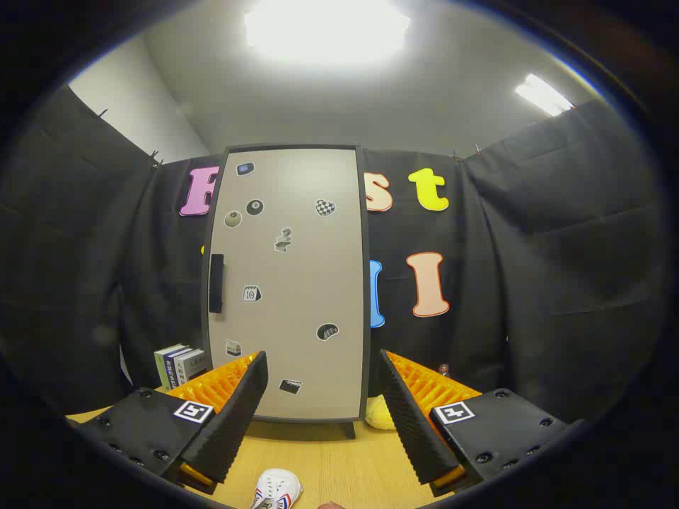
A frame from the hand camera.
the black handle located at [216, 283]-to-point [377, 191] depth gap ... 0.59 m
sensor-to-shoe cabinet located at [295, 283] distance ... 0.48 m
d(the shoe cabinet located at [295, 283], point [311, 404]) ... 0.33 m
estimated 3D distance, point [196, 281] to the black handle located at [216, 283] ... 0.52 m
shallower of point [410, 234] and point [322, 313] ... point [322, 313]
lens-to-point [196, 281] distance ... 0.84 m
depth at point [311, 404] ... 0.42 m
point [409, 131] distance to camera ... 1.23 m
